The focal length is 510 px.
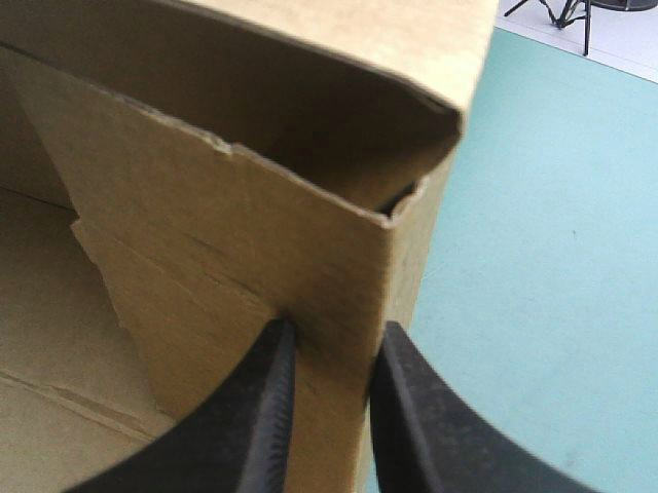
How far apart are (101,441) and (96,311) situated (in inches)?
2.58

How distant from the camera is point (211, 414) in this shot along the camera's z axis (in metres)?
0.079

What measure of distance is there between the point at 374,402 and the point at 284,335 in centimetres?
2.4

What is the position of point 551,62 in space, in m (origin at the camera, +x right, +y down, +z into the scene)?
(0.204, -0.146, 0.467)

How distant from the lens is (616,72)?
464 mm

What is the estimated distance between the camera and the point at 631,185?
37.1 cm

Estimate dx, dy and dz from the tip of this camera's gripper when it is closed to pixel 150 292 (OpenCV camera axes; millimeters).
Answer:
(-54, -11, 30)

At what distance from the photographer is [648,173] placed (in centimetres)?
38.2

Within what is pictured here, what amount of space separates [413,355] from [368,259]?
0.025 metres

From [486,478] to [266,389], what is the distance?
0.125 feet

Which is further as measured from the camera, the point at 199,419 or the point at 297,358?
the point at 297,358

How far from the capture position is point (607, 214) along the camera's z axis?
35.1 centimetres

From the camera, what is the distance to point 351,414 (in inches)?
4.83

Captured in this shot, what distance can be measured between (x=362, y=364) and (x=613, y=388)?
226mm

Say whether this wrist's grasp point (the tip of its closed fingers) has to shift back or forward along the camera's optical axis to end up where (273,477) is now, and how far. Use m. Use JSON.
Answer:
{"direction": "back", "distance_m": 0.038}

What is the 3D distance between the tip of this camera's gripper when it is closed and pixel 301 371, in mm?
9

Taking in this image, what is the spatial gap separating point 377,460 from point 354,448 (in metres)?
0.031

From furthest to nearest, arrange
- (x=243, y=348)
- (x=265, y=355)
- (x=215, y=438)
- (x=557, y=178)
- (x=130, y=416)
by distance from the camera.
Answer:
1. (x=557, y=178)
2. (x=130, y=416)
3. (x=243, y=348)
4. (x=265, y=355)
5. (x=215, y=438)

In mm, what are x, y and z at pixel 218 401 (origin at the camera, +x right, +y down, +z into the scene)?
(-18, 29, 83)

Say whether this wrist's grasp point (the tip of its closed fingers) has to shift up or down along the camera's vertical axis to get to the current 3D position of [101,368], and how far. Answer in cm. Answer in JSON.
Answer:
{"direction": "down", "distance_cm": 3.9}

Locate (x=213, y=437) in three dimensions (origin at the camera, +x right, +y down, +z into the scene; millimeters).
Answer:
(-16, 30, 72)

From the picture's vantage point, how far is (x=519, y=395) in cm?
26.4

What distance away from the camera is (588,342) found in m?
0.287

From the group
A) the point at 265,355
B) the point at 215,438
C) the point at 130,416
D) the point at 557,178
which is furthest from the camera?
the point at 557,178

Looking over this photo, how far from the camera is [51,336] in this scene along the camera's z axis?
10.16 inches

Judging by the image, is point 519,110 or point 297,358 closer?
point 297,358

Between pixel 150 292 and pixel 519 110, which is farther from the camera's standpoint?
pixel 519 110
